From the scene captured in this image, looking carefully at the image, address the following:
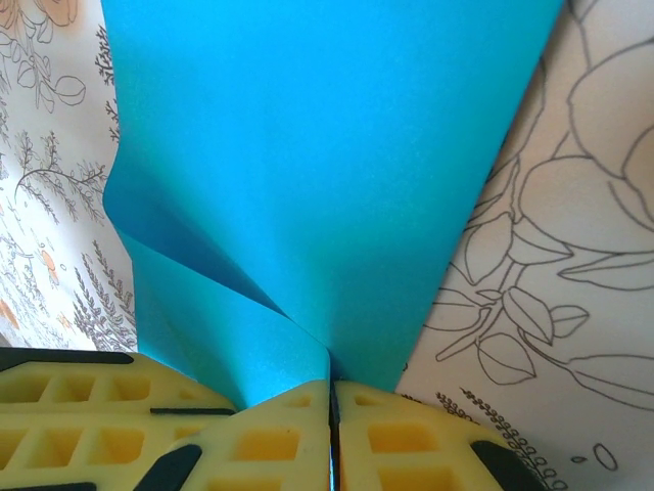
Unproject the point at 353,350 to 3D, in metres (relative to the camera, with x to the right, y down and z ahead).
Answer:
(0.005, 0.021, 0.082)

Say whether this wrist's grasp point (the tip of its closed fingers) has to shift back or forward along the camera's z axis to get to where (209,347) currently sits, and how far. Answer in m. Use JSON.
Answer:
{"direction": "forward", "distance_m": 0.018}

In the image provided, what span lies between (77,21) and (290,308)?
3.62 inches

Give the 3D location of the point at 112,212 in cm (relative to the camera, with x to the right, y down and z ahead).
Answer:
(-6.6, -1.0, 12.1)

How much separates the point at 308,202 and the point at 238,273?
3.2cm

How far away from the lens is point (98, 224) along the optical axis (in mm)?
142

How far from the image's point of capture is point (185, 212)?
10.0 centimetres

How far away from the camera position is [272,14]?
6.4cm

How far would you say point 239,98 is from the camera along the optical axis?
0.075 meters

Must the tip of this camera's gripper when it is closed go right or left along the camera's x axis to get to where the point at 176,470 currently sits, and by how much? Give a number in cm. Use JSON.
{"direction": "left", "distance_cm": 2.3}

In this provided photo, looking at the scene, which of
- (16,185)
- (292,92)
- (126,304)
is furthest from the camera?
(16,185)

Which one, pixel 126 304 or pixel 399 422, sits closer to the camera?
pixel 399 422

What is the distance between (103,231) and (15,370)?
0.055 meters

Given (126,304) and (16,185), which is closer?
(126,304)

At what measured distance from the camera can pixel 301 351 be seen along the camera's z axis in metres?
0.090

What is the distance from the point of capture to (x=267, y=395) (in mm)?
102

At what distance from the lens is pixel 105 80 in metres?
0.104

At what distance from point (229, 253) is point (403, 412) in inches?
2.04

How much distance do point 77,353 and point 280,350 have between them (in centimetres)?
6.4

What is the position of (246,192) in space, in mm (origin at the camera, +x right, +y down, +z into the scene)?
(-17, -11, 83)

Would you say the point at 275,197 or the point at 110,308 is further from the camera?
the point at 110,308

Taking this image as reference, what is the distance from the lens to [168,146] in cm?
9.4

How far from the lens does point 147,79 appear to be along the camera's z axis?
0.090 m

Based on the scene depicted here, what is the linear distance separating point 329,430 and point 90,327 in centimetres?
17.8

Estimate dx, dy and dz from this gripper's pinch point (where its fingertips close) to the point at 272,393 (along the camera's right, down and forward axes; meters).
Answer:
(-0.016, 0.002, 0.007)

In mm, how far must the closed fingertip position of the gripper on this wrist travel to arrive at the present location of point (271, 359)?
18

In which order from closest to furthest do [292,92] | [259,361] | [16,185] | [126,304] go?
[292,92]
[259,361]
[126,304]
[16,185]
